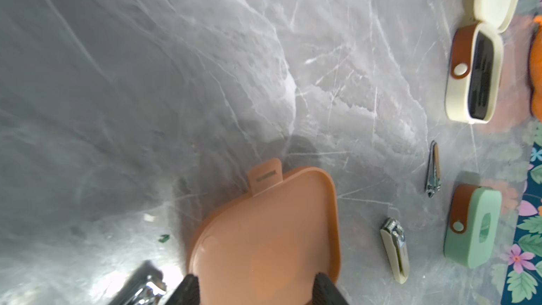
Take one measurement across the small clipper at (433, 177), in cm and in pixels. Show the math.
Actual span ≈ 6.1 cm
Edges: (431, 197), (437, 144)
Span in the image = √((437 - 431)² + (197 - 144)²) = 53 px
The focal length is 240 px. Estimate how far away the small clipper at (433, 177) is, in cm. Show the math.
Distance = focal length · actual span / span in the image = 240 · 6.1 / 53 = 27.6 cm
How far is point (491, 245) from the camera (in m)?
0.36
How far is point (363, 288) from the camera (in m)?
0.23
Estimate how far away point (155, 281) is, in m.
0.13
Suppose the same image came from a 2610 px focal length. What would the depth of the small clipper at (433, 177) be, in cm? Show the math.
Distance = focal length · actual span / span in the image = 2610 · 6.1 / 53 = 300.4 cm
